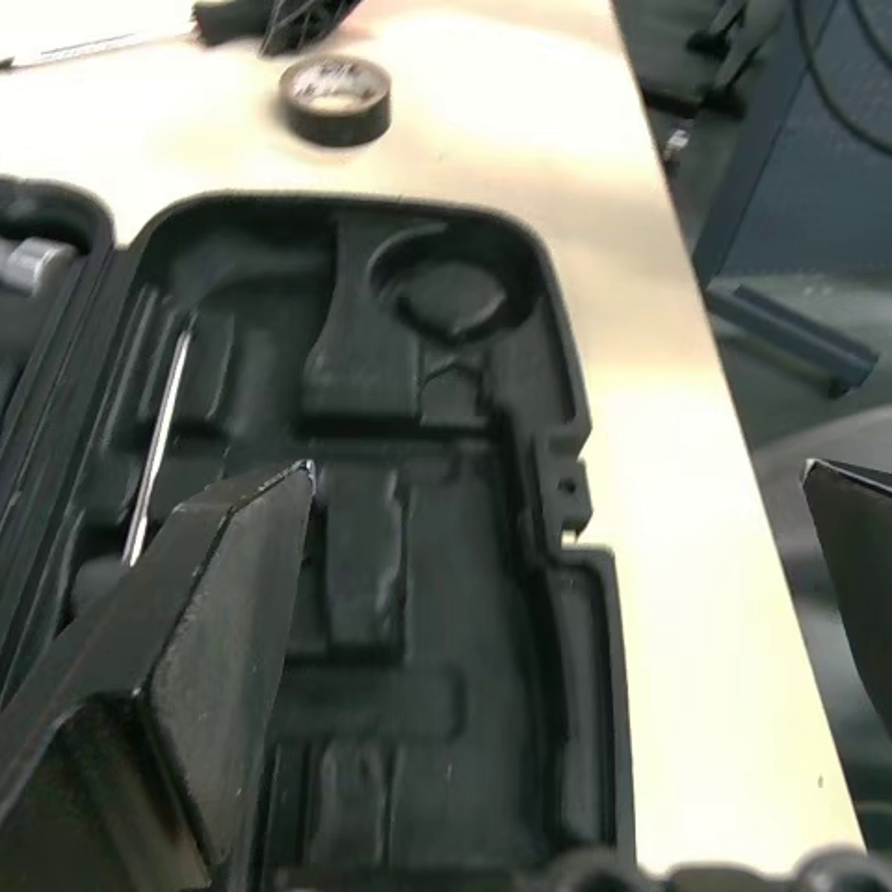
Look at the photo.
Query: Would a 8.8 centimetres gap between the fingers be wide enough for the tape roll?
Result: yes
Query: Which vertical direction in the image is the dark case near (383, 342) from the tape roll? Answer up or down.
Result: down
